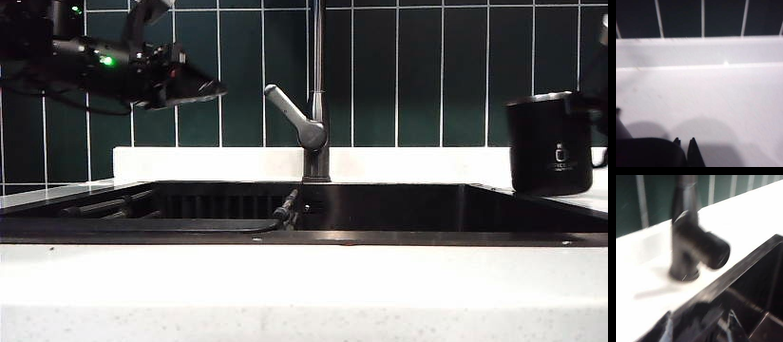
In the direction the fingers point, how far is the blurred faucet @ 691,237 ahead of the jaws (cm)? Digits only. 16.0
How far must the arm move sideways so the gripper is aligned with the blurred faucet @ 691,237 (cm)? left 2.9
